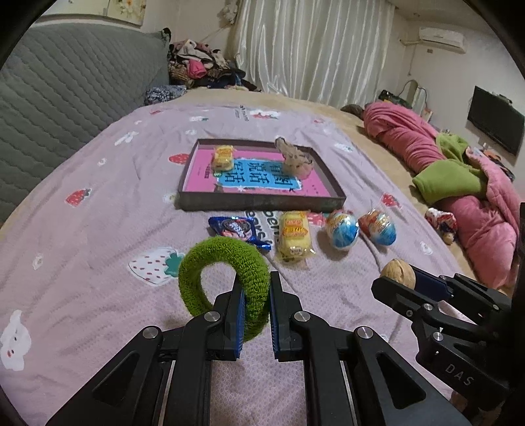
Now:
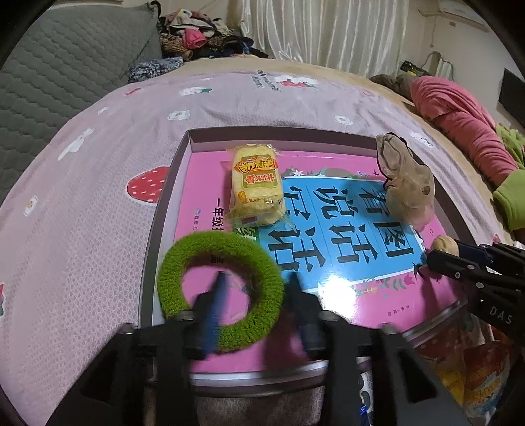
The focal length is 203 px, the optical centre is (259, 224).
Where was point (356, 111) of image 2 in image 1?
[293, 132]
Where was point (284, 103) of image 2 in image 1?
[248, 129]
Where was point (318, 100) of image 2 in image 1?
[271, 127]
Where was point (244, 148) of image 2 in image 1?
[221, 146]
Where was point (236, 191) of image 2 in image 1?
[215, 159]
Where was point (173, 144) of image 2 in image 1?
[189, 144]
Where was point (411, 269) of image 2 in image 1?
[287, 189]
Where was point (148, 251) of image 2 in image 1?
[185, 168]
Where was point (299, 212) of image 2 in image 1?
[239, 168]
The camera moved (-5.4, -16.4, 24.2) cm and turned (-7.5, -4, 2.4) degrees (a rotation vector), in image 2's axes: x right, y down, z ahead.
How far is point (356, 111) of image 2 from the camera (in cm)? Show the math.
Same point in image 1: (293, 132)
Lens distortion: too large to triangulate
Depth ~ 33.5 cm
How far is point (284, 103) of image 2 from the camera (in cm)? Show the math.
Same point in image 1: (248, 129)
Lens distortion: too large to triangulate
Depth ~ 31.5 cm
